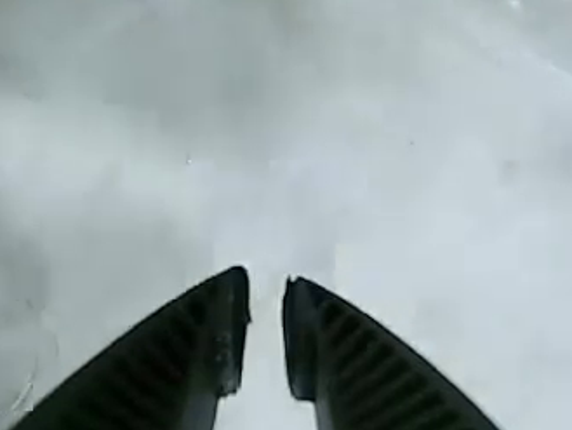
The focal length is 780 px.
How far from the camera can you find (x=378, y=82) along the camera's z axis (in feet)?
0.456

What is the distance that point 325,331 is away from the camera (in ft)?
0.393

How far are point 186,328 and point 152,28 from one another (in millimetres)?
53

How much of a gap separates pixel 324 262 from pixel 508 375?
0.048 m

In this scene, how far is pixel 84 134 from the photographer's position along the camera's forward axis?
148 millimetres

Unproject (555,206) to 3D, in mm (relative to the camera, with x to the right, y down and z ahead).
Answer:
(51, -2, 147)

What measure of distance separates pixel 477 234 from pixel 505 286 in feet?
0.044

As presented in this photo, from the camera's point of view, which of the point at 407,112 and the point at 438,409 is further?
the point at 407,112

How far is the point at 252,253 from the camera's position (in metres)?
0.157

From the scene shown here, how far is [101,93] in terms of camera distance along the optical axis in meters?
0.144

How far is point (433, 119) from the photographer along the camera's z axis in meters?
0.141

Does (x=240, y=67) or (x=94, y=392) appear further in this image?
(x=240, y=67)

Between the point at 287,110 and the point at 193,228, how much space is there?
31 millimetres

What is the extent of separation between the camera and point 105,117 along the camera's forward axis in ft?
0.480

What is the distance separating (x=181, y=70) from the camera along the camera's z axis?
0.141 meters

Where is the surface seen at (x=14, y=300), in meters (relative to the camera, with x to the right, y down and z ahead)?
(-0.056, 0.018, 0.165)

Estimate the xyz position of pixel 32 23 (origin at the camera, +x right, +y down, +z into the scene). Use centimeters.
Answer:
(-3.5, -2.6, 11.0)

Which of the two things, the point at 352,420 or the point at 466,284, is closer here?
the point at 352,420

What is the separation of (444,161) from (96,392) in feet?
0.247

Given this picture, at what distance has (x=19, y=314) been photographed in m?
0.166
